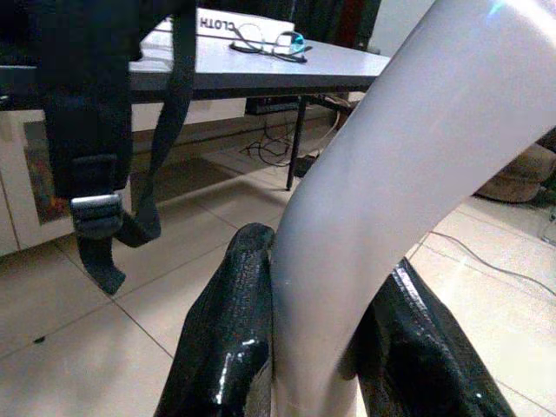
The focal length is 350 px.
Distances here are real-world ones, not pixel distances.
Straight-line distance, pixel (361, 108) to pixel (332, 321): 39 mm.
The camera is separated from pixel (361, 108) by 62 mm.
The distance between the lens and pixel (231, 254) is 71 mm.
The range offset of pixel (177, 122) beyond pixel (341, 377) is 242 mm.
Pixel (299, 379) appears at a camera distance of 70 mm.
Seen from the camera, pixel (332, 321) lies at a depth of 63 mm.
